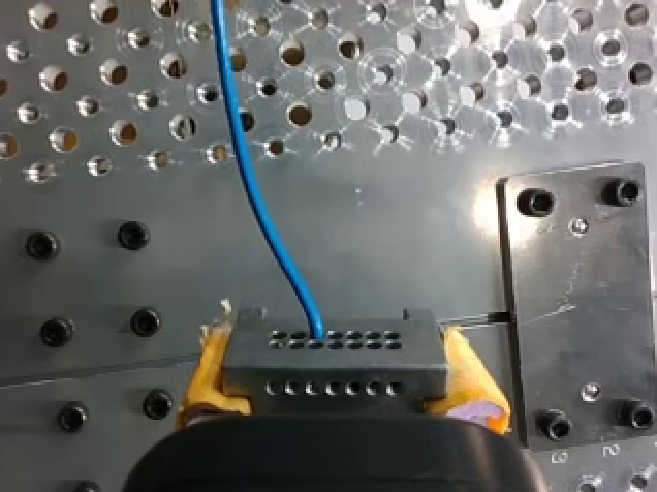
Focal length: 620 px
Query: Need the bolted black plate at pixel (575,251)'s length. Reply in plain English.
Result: It's about 9.9 centimeters long.
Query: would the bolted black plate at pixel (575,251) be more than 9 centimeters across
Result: no
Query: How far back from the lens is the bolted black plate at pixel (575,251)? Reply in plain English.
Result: I'd estimate 22.0 centimeters.
